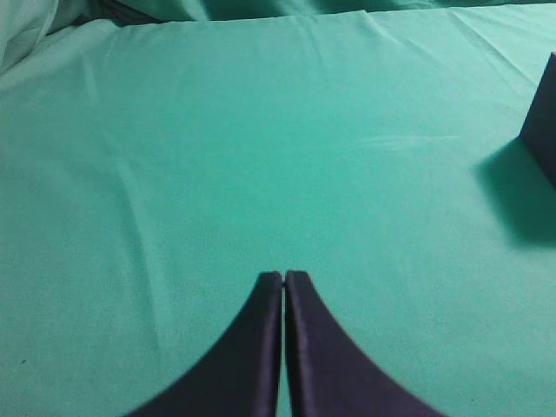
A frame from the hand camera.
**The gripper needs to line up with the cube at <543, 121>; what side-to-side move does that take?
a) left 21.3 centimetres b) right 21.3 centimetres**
b)

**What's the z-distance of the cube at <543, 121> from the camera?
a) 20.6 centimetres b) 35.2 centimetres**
b)

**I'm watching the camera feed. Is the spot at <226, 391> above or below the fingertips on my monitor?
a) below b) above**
a)

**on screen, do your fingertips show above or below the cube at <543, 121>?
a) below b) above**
a)

